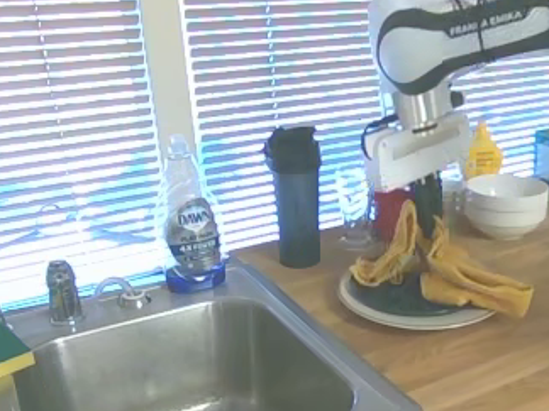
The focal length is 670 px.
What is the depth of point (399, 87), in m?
0.805
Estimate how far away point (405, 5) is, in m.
0.867
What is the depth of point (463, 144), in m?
1.006
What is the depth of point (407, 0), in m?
0.865
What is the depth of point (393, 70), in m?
0.790
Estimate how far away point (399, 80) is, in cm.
79.5
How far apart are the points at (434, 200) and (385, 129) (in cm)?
13.9
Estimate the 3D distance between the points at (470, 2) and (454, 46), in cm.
13.3
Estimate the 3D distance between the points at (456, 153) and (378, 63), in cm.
24.3
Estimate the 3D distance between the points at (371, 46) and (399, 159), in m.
0.156
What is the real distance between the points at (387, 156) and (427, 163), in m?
0.081
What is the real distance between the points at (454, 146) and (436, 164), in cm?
4.8
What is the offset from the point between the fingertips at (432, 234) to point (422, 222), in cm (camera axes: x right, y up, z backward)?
-1.7, 1.7, 1.0
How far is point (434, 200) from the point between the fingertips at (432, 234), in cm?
5.5
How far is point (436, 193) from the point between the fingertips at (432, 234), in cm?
6.4
